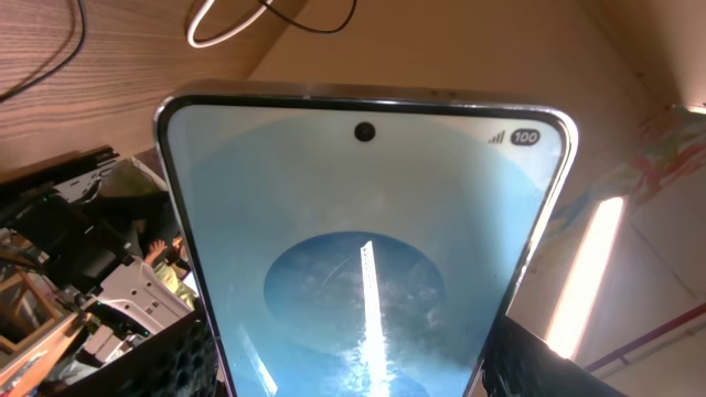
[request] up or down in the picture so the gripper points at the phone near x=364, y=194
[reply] up
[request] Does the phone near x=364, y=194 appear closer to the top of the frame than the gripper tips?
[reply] yes
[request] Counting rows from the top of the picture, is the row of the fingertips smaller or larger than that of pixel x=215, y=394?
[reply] smaller
